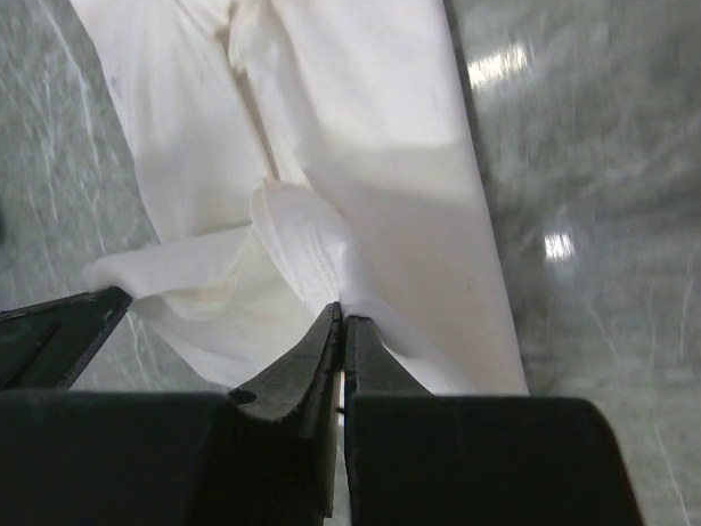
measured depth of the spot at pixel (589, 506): 2.8 centimeters
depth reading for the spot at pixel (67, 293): 51.1 centimeters
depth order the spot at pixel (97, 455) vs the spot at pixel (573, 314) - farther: The spot at pixel (573, 314)
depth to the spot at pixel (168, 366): 43.5 centimeters
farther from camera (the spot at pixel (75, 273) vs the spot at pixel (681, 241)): The spot at pixel (75, 273)
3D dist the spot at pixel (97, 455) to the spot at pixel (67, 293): 56.7 centimeters
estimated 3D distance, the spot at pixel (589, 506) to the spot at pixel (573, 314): 18.4 centimeters
